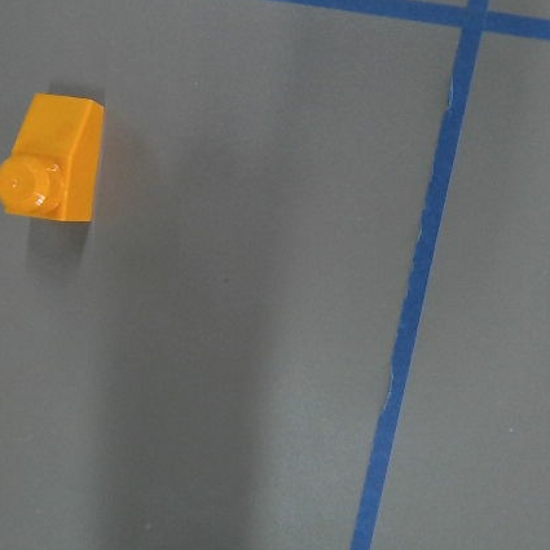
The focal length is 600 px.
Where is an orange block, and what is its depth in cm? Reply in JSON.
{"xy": [47, 176], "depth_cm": 28.0}
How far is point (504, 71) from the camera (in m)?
0.30
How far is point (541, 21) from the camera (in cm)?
29.4
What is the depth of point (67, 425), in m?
0.34
